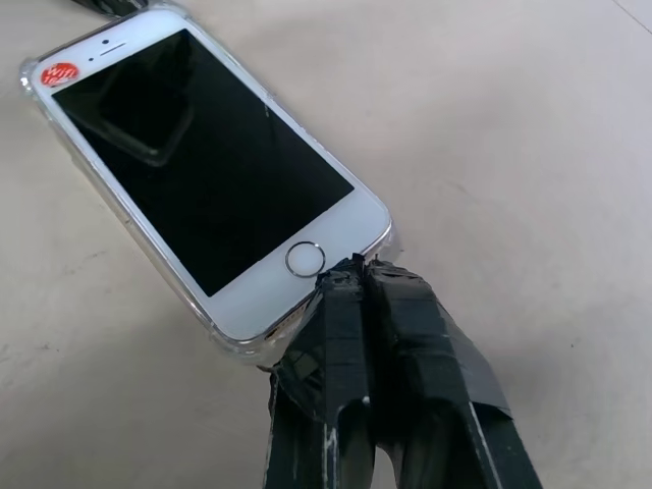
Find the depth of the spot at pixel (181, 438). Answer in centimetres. Approximately 9.4 cm.
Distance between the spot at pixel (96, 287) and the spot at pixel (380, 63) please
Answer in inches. Approximately 4.7 in.
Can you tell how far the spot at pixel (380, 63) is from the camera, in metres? Approximately 0.144 m.
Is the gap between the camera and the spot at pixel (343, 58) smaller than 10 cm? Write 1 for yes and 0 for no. 0
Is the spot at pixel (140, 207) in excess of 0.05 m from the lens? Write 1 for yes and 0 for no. 1
